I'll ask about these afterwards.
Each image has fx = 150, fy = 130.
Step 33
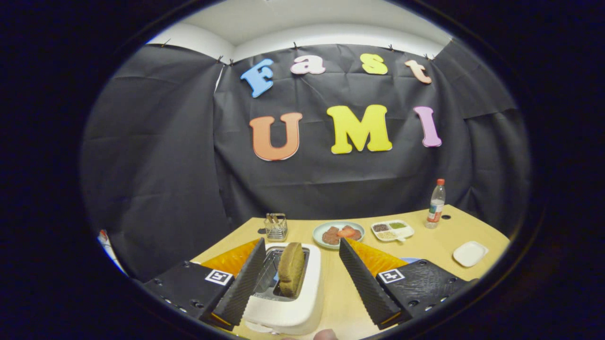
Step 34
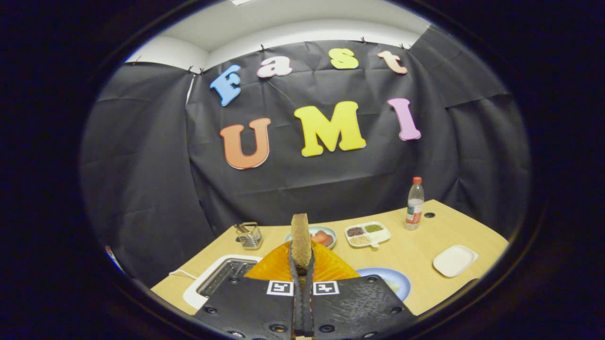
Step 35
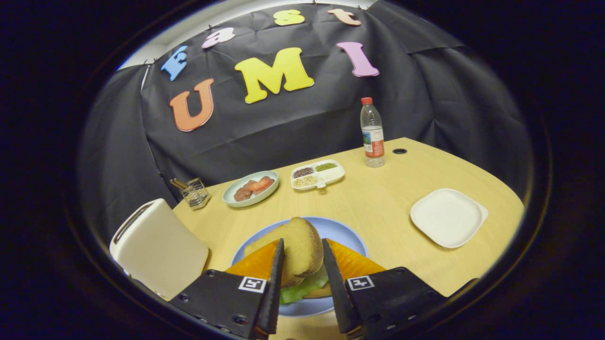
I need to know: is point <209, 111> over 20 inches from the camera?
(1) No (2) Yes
2

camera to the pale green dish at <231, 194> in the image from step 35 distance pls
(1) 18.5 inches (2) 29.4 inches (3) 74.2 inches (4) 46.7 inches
1

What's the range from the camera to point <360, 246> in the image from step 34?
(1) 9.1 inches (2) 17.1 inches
2

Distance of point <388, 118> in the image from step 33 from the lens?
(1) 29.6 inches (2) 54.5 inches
1

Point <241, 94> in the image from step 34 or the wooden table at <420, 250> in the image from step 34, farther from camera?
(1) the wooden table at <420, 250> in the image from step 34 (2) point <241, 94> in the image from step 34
2

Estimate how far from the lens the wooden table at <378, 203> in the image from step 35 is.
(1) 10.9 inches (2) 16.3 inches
1

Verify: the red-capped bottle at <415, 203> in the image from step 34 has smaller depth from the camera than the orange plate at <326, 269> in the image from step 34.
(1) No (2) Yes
1

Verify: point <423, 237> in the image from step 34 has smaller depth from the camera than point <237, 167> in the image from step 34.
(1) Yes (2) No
1

